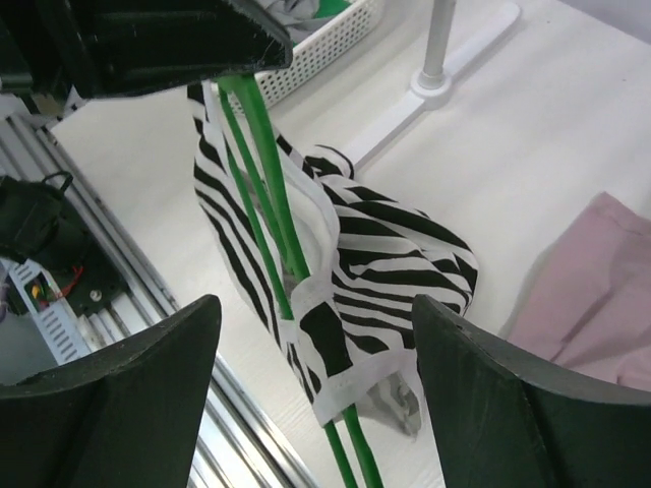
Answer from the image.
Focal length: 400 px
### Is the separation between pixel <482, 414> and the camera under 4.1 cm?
nope

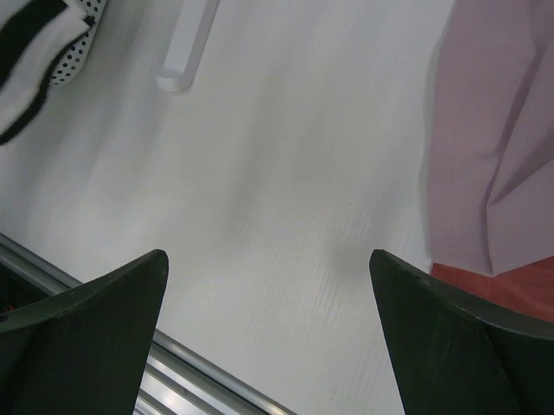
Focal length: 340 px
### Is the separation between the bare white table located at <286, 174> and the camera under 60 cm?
yep

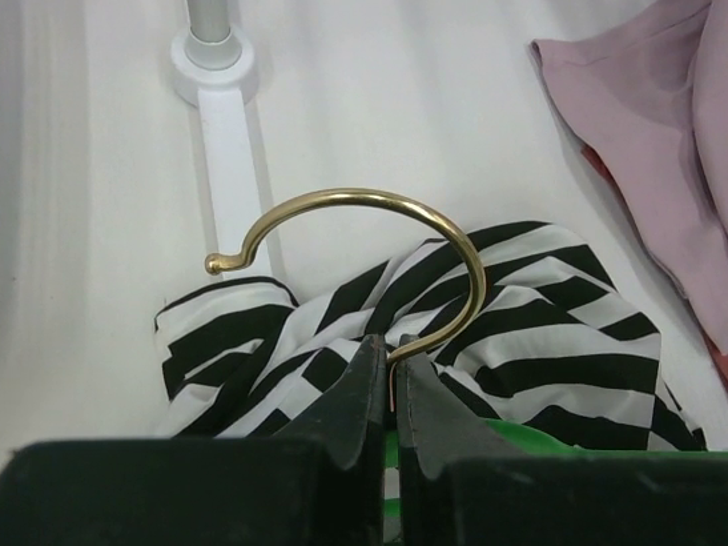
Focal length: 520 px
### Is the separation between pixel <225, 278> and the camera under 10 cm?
nope

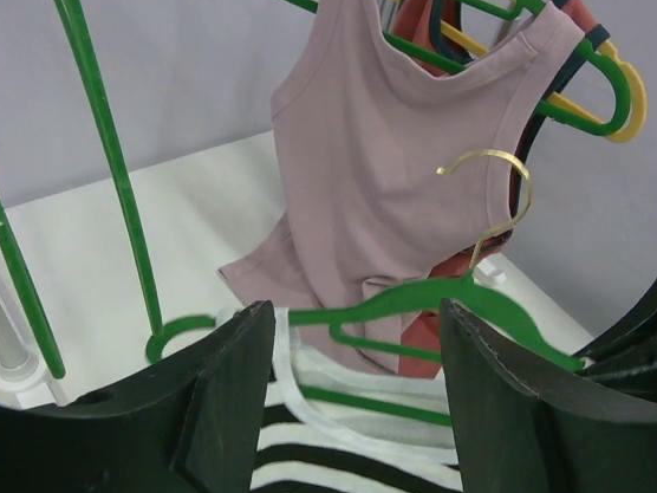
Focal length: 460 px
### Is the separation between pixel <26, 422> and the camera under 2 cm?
nope

